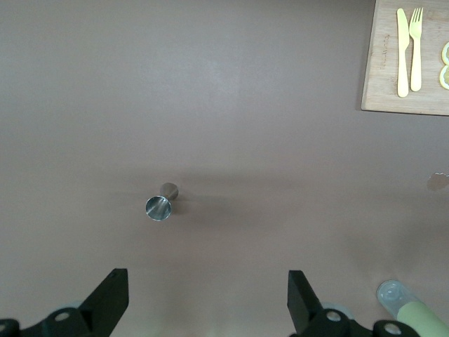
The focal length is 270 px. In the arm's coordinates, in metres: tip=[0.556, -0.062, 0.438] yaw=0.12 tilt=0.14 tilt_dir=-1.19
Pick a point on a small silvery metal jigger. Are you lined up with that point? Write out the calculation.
Small silvery metal jigger: pixel (161, 203)
Spot straight below the gripper: (214, 154)
Error right in the image ≈ -0.100 m
Error up in the image ≈ -0.072 m
Image right, in the arm's axes = (cos(yaw), sin(yaw)) = (cos(0.12), sin(0.12)) = (0.993, 0.120)
Image up, in the arm's axes = (-sin(yaw), cos(yaw)) = (-0.120, 0.993)
Move = error right · image right + error up · image up = -0.100 · (0.993, 0.120) + (-0.072) · (-0.120, 0.993) = (-0.091, -0.083) m
New position = tip + move = (0.556, -0.062) + (-0.091, -0.083) = (0.465, -0.145) m
Distance to move = √((-0.091)² + (-0.083)²) = 0.123 m
Lined up (within 0.02 m)? 0.123 ≥ 0.02, so no
